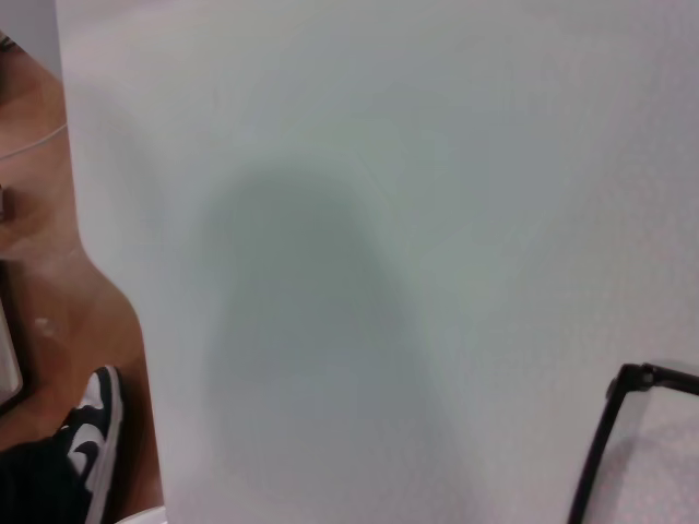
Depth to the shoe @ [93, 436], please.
About 44.9in.

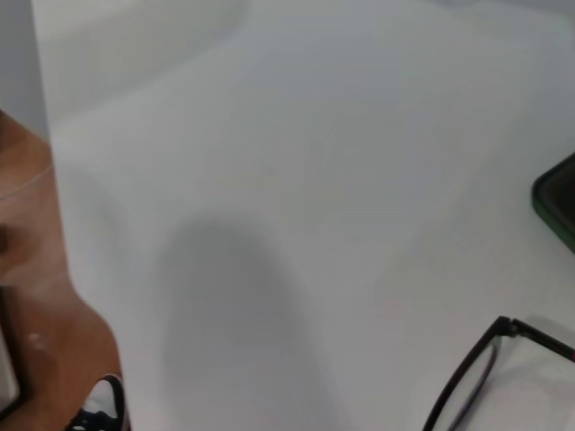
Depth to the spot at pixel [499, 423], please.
About 10.0in.

